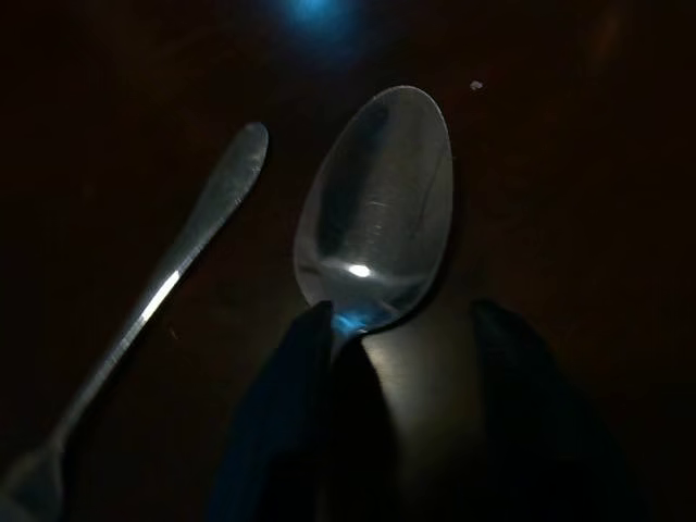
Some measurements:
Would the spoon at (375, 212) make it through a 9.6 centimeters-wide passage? Yes
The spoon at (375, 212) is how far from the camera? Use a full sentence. In this image, the depth of the spoon at (375, 212) is roughly 11.6 centimeters.
